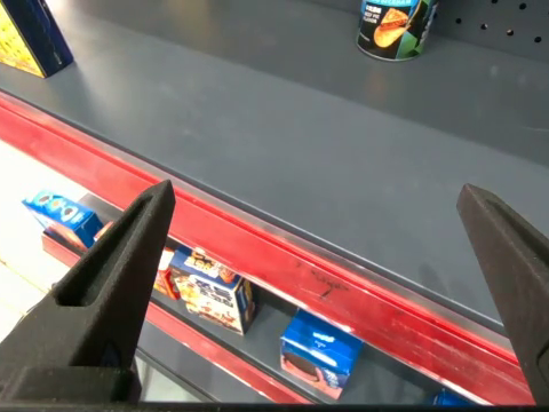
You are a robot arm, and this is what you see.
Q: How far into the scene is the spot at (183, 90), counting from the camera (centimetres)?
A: 35.9 cm
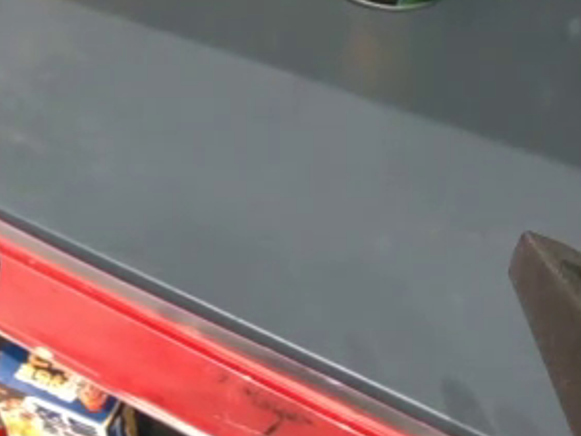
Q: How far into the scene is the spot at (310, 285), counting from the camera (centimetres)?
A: 27.7 cm
